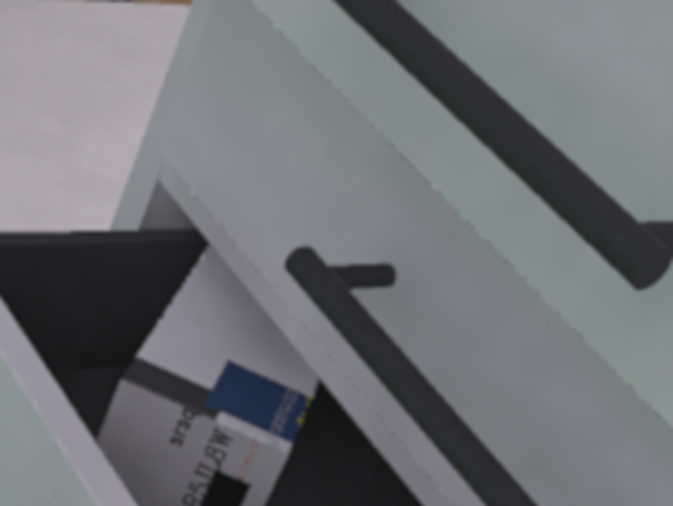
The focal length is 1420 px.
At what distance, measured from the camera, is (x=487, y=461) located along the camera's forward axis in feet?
1.259

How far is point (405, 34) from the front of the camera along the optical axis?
0.333 meters

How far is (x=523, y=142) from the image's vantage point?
1.004 ft

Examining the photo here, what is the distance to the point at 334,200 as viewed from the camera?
1.573 ft

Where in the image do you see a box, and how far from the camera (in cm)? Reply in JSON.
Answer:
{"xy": [207, 420], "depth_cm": 48.1}

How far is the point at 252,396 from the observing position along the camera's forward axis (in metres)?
0.498

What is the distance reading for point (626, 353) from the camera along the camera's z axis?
1.078 feet
